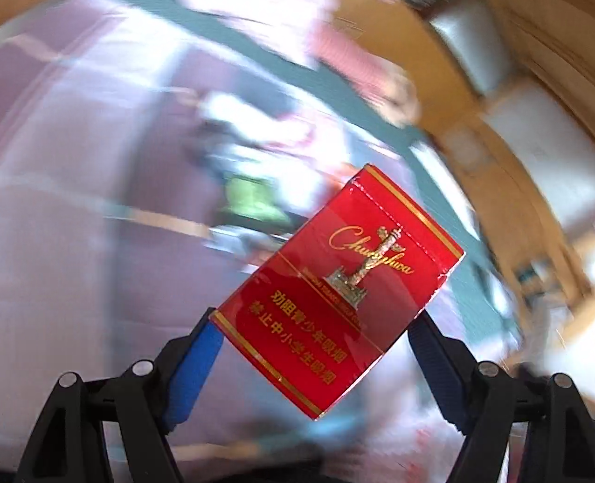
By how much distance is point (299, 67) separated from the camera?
0.712m

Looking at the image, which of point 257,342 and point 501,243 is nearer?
point 257,342

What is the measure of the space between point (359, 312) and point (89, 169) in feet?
0.834

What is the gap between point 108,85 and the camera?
253 mm

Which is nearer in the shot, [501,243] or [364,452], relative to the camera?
[364,452]

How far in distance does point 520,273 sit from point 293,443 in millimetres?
1497

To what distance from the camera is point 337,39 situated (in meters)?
0.858

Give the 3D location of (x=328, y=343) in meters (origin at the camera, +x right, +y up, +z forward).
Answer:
(0.010, -0.034, 0.091)

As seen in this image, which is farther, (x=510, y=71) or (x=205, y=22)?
(x=510, y=71)

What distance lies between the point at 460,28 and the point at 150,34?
5.243 feet

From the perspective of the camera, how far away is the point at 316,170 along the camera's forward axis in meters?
0.396

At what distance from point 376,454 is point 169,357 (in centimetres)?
31.1

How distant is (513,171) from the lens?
1.281 metres

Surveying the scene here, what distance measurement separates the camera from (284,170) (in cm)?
36.6

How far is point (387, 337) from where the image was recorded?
3.62 inches

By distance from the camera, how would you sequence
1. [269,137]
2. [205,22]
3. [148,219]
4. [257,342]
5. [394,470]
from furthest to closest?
[205,22] > [269,137] > [394,470] > [148,219] > [257,342]

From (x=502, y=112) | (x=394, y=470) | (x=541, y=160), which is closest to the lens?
(x=394, y=470)

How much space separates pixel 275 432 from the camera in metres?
0.210

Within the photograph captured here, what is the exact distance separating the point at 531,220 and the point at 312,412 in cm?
164.4

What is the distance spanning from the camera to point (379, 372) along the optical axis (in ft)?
1.083

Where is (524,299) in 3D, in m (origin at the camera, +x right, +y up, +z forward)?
(1.159, -0.309, 1.110)

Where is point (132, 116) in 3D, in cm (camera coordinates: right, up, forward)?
(-18.8, 13.8, 26.1)

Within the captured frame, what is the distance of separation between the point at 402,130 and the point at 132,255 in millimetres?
1297
